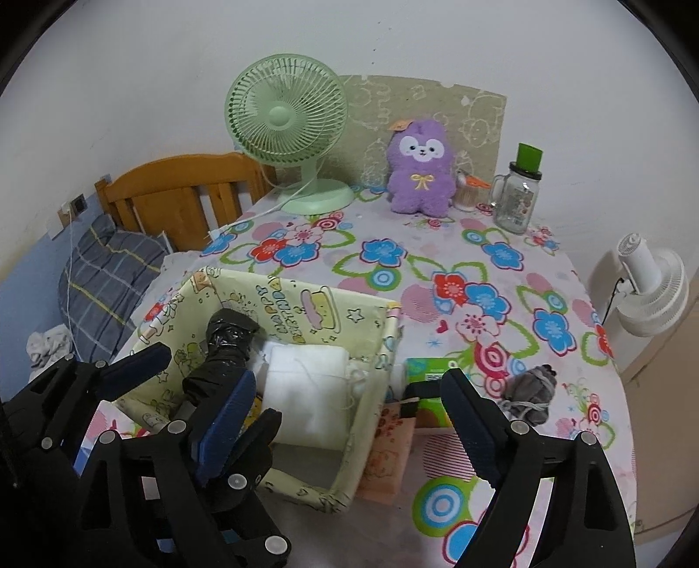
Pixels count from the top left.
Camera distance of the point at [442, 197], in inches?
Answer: 18.8 in
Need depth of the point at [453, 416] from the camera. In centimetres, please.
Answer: 9.6 cm
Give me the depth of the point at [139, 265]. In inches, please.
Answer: 28.0 in
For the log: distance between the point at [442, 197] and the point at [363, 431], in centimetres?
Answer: 47.1 cm
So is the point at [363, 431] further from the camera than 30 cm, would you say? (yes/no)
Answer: No
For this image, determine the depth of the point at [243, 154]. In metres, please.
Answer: 0.592 m
